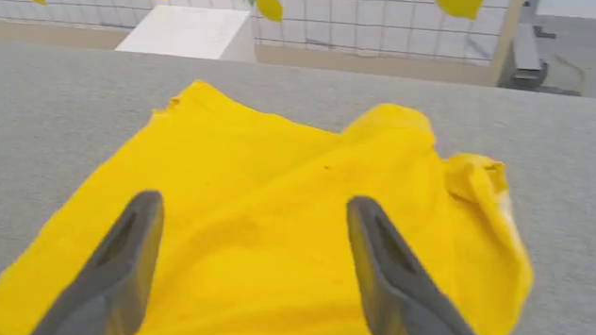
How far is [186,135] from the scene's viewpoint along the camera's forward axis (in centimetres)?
31.6

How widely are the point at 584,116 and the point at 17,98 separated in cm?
45.1

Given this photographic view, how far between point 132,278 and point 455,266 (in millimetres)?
193

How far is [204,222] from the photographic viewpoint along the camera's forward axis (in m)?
0.24

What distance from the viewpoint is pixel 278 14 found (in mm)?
895

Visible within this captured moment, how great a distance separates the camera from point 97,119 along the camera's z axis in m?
0.36

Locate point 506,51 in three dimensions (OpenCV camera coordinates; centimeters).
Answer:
(34.9, -19.6, 83.1)

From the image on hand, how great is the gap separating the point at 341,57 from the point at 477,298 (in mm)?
751

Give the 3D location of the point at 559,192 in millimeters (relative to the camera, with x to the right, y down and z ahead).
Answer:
(151, 15, 292)

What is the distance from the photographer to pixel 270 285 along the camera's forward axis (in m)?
0.23

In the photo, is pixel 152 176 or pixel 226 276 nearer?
pixel 226 276

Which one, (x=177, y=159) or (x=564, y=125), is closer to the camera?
(x=177, y=159)

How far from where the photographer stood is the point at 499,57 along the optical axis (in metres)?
0.84

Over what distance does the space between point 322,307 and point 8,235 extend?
0.667ft

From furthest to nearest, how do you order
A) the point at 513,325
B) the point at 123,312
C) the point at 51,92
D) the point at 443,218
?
1. the point at 51,92
2. the point at 443,218
3. the point at 513,325
4. the point at 123,312

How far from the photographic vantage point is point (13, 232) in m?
0.28

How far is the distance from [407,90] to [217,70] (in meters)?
0.16

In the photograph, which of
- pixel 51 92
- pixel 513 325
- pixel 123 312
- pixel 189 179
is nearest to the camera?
pixel 123 312

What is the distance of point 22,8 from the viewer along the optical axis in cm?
106.8

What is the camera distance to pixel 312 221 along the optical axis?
25.6 cm

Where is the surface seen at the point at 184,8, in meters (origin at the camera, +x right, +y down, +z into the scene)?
(-0.233, -0.328, 0.940)

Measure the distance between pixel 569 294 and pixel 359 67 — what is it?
73.4 cm

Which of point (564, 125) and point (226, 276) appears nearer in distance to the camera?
point (226, 276)
